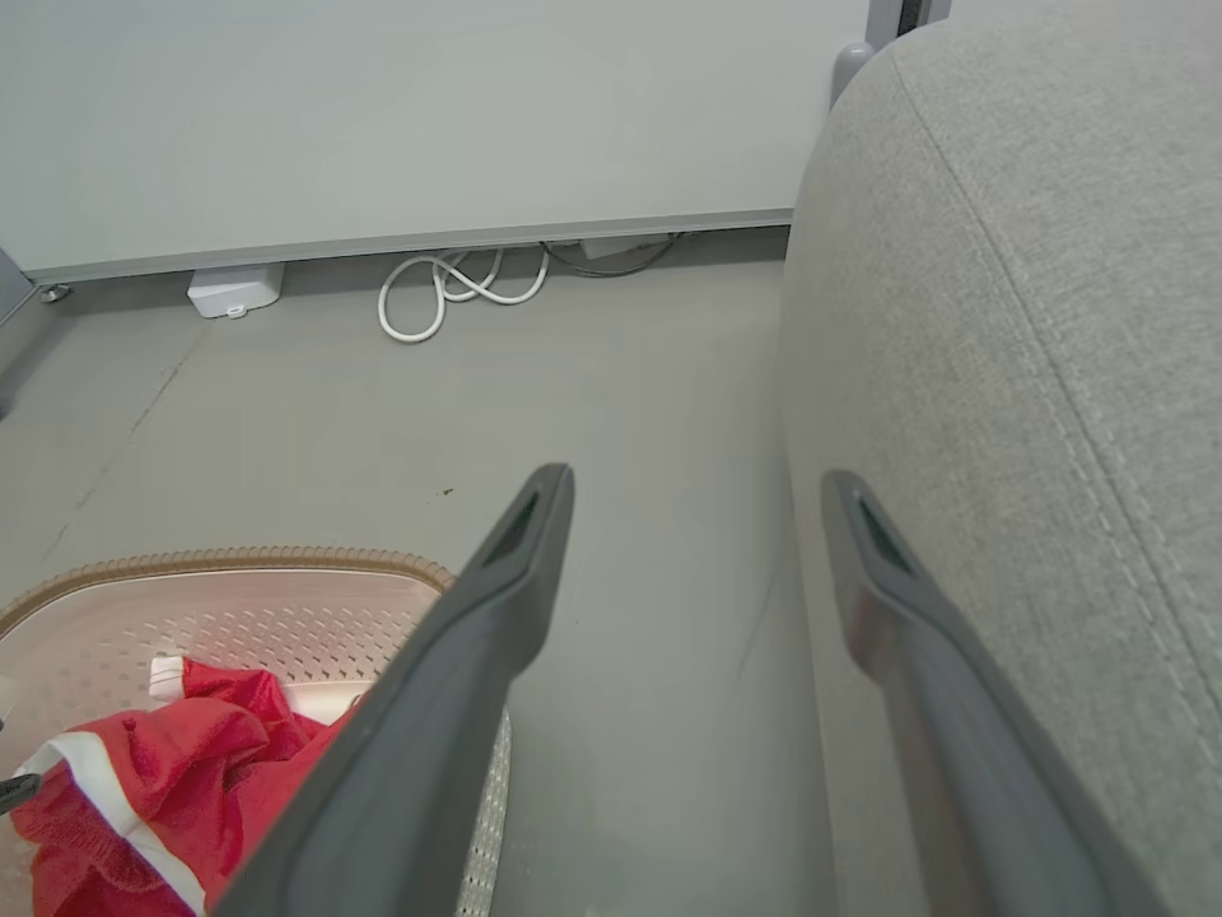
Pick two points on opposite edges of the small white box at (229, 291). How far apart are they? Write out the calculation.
Physical size: about 9.9 cm
Edge pixels: (189, 295), (280, 288)
Apparent size = sqrt((280 - 189)^2 + (295 - 288)^2) = 91 px
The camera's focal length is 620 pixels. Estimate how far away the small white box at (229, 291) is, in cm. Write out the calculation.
Depth = focal length * physical size / apparent size = 620 * 9.9 / 91 = 67.5 cm
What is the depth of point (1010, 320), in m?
0.174
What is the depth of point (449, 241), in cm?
68.2
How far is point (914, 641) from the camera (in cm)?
7.2
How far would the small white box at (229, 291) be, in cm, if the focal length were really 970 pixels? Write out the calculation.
Depth = focal length * physical size / apparent size = 970 * 9.9 / 91 = 105.5 cm
